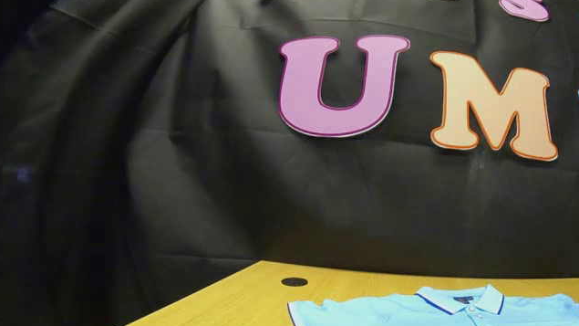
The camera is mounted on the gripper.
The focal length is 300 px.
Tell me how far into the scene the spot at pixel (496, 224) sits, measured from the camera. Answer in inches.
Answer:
I'd say 20.7 inches.
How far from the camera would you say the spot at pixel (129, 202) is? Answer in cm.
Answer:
Estimated at 80.3 centimetres.
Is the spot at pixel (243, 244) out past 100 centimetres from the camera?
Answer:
No
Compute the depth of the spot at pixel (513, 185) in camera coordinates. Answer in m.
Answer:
Somewhere near 0.526 metres.
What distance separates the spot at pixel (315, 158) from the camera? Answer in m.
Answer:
The spot at pixel (315, 158) sits about 0.672 metres away.
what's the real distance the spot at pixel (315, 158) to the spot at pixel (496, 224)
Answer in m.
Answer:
Roughly 0.459 metres in a straight line.
